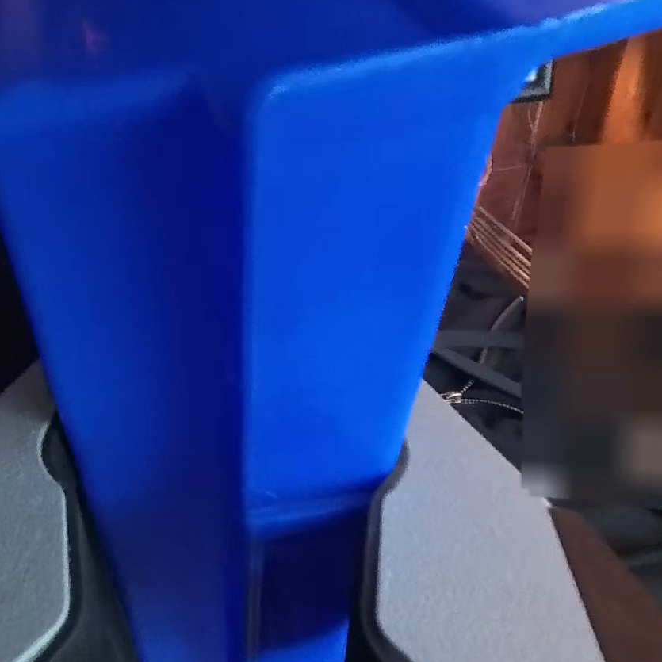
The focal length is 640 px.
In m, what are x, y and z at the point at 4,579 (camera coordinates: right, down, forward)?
(-0.040, 0.030, 0.070)

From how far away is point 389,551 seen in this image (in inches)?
3.23

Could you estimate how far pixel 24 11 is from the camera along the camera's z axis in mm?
72

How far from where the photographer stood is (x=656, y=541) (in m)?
0.400

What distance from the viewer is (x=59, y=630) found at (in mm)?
64

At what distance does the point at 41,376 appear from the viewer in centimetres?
11.0

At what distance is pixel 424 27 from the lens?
0.208 feet

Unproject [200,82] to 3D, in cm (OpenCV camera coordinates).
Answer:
(-1.2, -2.2, 6.1)

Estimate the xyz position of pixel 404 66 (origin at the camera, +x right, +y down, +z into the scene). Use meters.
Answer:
(0.006, -0.022, 0.061)

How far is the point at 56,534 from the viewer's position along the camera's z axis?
0.077 meters

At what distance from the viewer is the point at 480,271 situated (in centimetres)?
56.0

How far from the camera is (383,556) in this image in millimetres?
81
